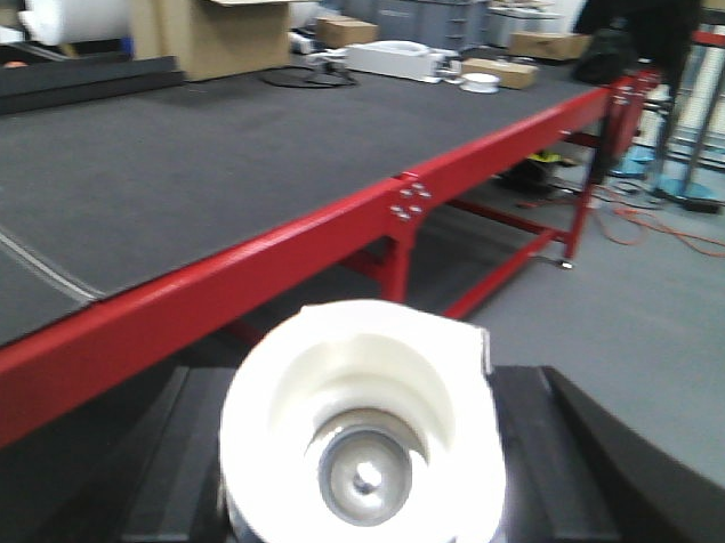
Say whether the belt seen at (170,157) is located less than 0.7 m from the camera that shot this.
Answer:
No
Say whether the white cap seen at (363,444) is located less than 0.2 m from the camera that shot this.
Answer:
Yes
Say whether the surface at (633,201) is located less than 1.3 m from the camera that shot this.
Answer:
No
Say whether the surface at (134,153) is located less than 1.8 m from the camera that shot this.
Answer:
Yes
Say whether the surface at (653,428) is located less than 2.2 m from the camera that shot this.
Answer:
Yes
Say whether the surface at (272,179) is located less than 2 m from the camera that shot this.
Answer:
Yes
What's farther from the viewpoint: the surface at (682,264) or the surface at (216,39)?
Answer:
The surface at (682,264)
